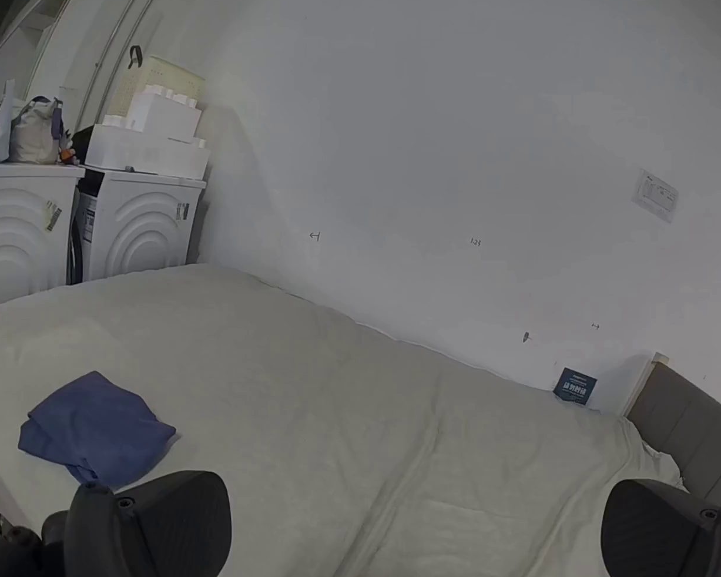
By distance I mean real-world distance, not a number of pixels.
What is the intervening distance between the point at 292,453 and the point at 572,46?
174.6 centimetres

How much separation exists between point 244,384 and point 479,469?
1.747ft

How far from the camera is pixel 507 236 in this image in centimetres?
119.7

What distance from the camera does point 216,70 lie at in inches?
58.34

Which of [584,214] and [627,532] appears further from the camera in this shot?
[584,214]

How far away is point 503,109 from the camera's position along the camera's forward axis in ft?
3.73

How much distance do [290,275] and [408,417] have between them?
3.024 feet

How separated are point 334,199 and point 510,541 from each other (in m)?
1.31

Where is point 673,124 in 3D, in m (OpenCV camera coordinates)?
(1.314, -0.795, 0.899)

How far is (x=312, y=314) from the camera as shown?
123.3cm

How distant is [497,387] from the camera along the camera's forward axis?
3.487ft

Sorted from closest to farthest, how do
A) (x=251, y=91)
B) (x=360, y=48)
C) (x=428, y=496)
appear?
(x=428, y=496) → (x=360, y=48) → (x=251, y=91)

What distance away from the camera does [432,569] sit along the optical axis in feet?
1.14

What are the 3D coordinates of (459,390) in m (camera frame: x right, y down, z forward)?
(0.300, 0.315, 0.961)

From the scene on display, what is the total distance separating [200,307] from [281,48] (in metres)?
1.29

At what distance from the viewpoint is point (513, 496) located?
522 millimetres

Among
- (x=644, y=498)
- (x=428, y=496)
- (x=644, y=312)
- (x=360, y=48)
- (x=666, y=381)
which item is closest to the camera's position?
(x=644, y=498)

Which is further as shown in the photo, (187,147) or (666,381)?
(187,147)

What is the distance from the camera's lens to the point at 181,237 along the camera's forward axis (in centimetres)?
140.9

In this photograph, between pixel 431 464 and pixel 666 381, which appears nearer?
pixel 431 464

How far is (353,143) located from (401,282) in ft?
2.04

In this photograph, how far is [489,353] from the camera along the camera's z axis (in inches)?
49.82

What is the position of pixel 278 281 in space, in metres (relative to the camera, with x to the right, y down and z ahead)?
(-0.373, -0.034, 1.492)
